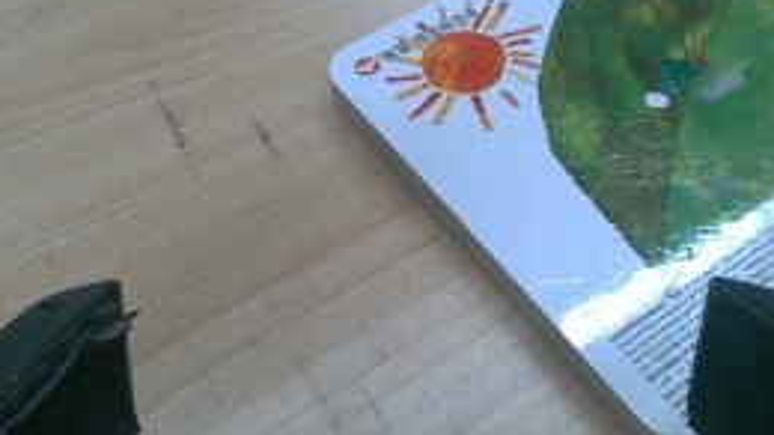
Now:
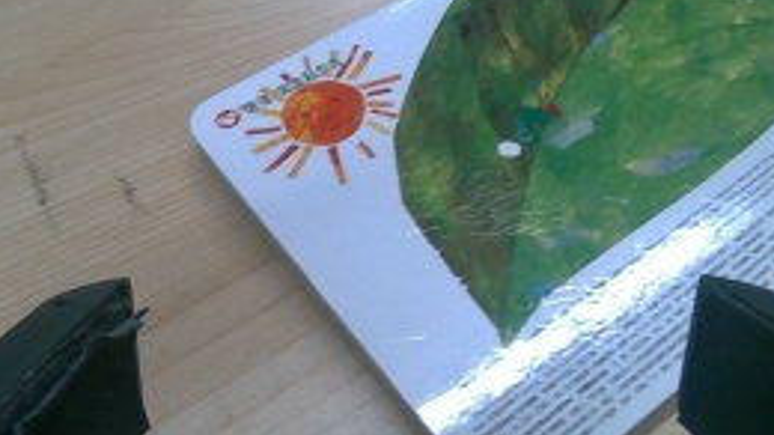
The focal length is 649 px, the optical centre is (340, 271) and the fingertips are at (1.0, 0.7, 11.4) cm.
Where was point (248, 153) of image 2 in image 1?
[390, 99]
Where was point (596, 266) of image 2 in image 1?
[755, 217]
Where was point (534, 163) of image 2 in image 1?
[683, 115]
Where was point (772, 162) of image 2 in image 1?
out of view
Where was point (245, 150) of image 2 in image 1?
[387, 96]
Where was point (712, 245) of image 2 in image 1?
out of view
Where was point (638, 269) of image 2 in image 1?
out of view
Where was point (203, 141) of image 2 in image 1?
[344, 87]
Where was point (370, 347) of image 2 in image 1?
[527, 288]
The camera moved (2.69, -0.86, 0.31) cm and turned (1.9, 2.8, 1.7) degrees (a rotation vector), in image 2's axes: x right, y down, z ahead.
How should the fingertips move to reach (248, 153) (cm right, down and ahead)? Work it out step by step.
Same point in image 1: (390, 99)
Lens distortion: small
Without the rotation = (390, 99) rotated by (-1.9, -2.8, -1.7) degrees = (353, 121)
Shift in x = 353 - 248 = 105 px
Pixels from centre = 353 - 340 = 13 px
Depth = (focal length · move right - pixels from centre · move ahead) / shift = (649 · 2.69 - 13 · 0.31) / 105 = (1745.81 - 4.03) / 105 = 1741.78 / 105 = 16.6 cm
Right of the camera = (x - centre x) · depth / focal length = (248 - 340) · 16.6 / 649 = -2.4 cm
Down from the camera = (y - centre y) · depth / focal length = (153 - 271) · 16.6 / 649 = -3.0 cm
Offset = (right, down, depth) - fingertips = (-2.4, -3.0, 16.6) - (1.0, 0.7, 11.4) = (-3.4, -3.7, 5.2) cm
Between the fingers? no
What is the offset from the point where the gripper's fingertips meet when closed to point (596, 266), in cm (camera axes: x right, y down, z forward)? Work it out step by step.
Same point in image 1: (755, 217)
Lens distortion: small
Without the rotation = (755, 217) rotated by (-1.9, -2.8, -1.7) degrees = (709, 228)
Shift in x = 709 - 596 = 113 px
Pixels from centre = 709 - 340 = 369 px
Depth = (focal length · move right - pixels from centre · move ahead) / shift = (649 · 2.69 - 369 · 0.31) / 113 = (1745.81 - 114.39) / 113 = 1631.42 / 113 = 14.4 cm
Right of the camera = (x - centre x) · depth / focal length = (596 - 340) · 14.4 / 649 = 5.7 cm
Down from the camera = (y - centre y) · depth / focal length = (266 - 271) · 14.4 / 649 = -0.1 cm
Offset = (right, down, depth) - fingertips = (5.7, -0.1, 14.4) - (1.0, 0.7, 11.4) = (4.7, -0.8, 3.0) cm
Between the fingers? no
